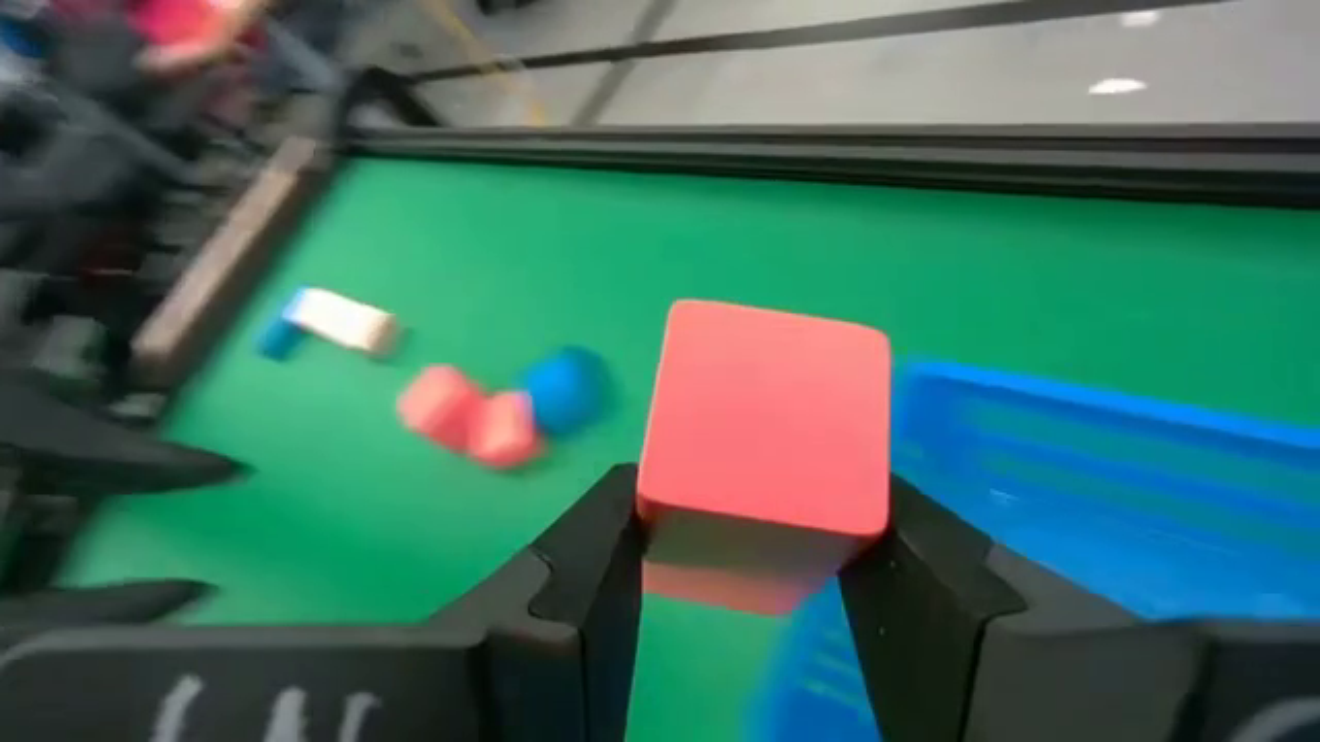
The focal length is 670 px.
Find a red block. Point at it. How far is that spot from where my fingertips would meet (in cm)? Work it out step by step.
Where the fingertips would meet: at (727, 489), depth ≈ 10.9 cm
Red block: at (764, 421), depth ≈ 8.6 cm
Ahead = object depth - fingertip depth = 8.6 - 10.9 = -2.3 cm
Right of the fingertips ≈ 0.3 cm
Down from the fingertips ≈ -1.3 cm
Distance = √(ahead² + right² + down²) = √((-2.3)² + 0.3² + (-1.3)²) = 2.7 cm
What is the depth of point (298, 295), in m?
0.519
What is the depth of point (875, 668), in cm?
8.1
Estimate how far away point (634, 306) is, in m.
0.340
